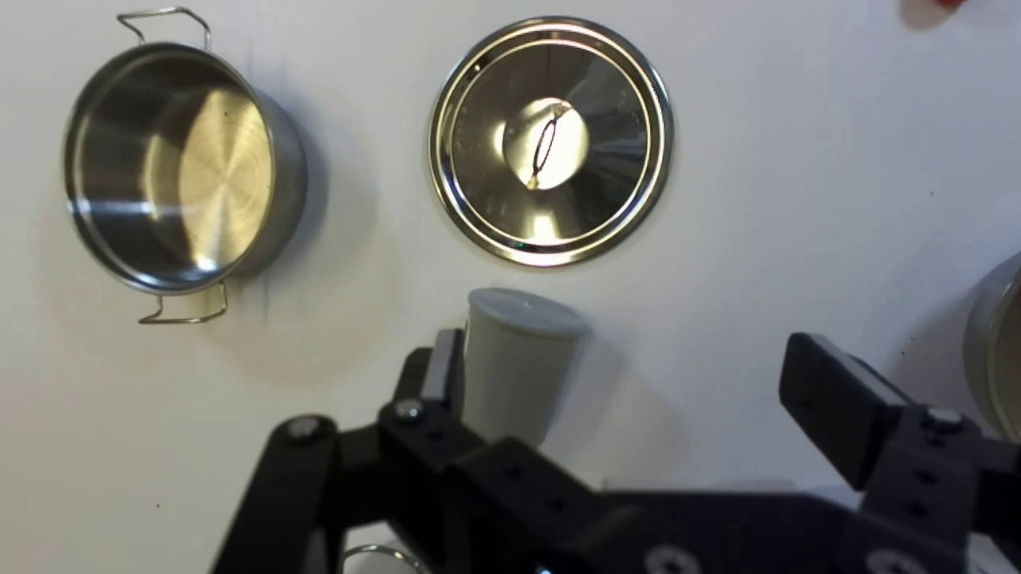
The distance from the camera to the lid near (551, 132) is 23.7 centimetres.
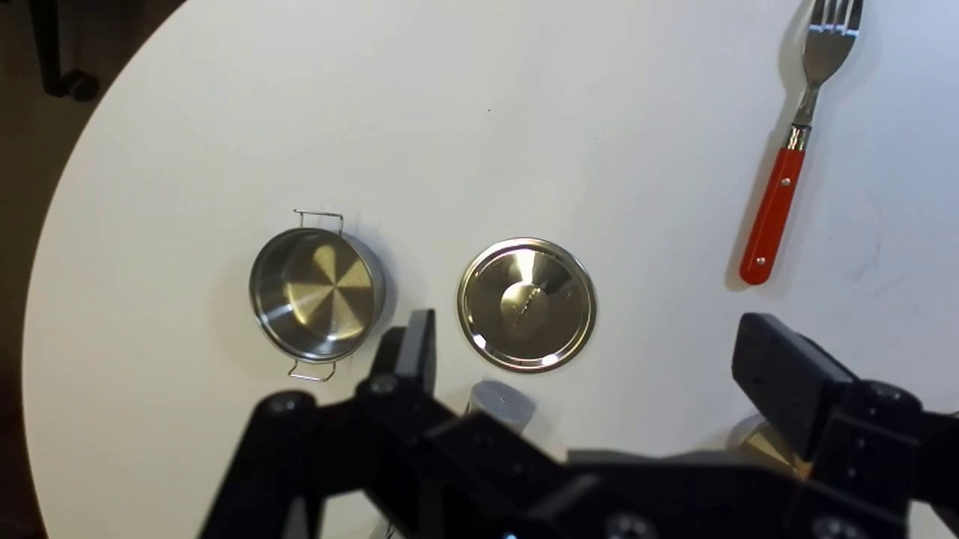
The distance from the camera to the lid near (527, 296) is 39.5 centimetres.
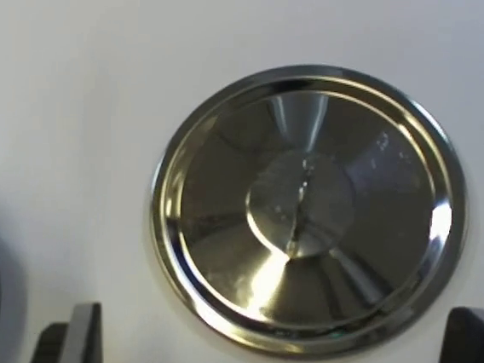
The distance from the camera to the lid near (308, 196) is 20.6 centimetres.
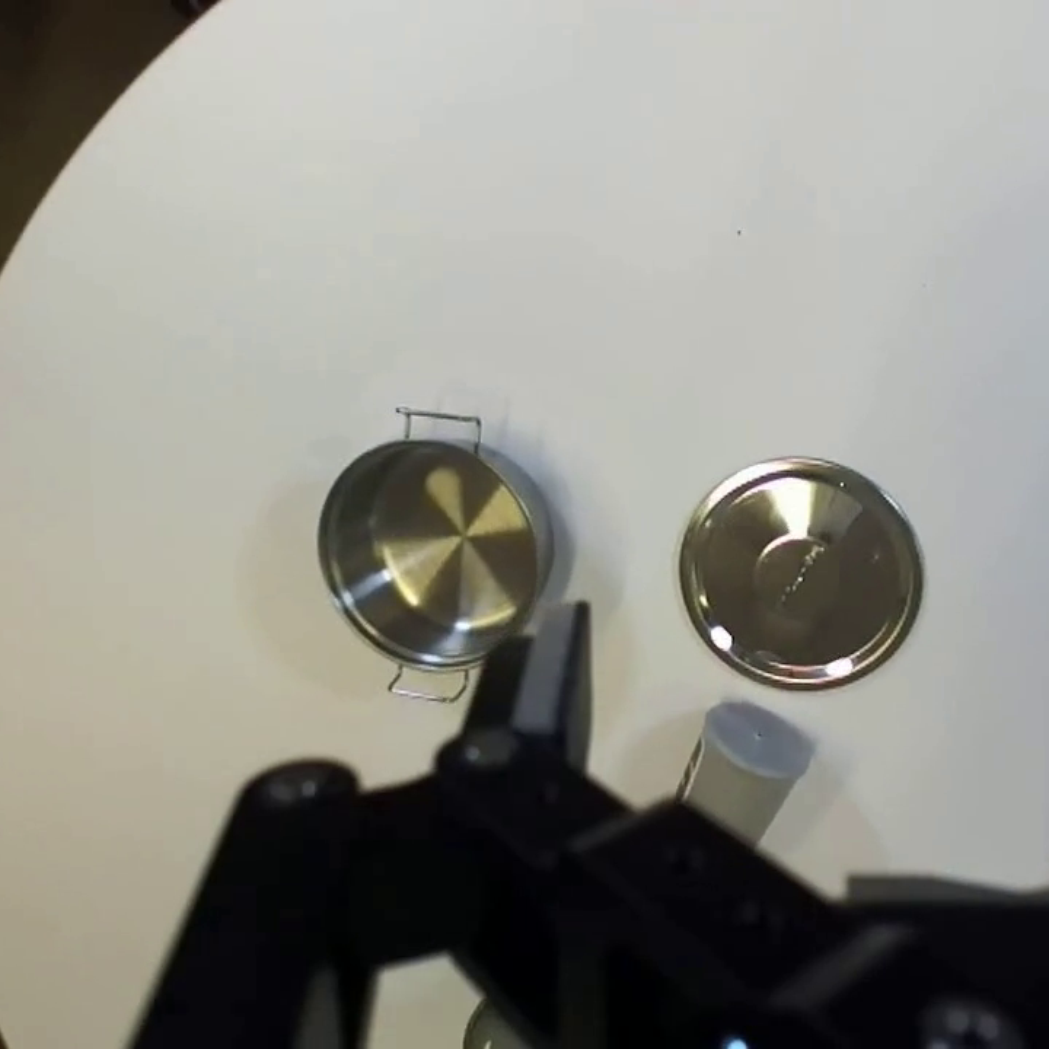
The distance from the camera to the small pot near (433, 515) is 46.7 centimetres.
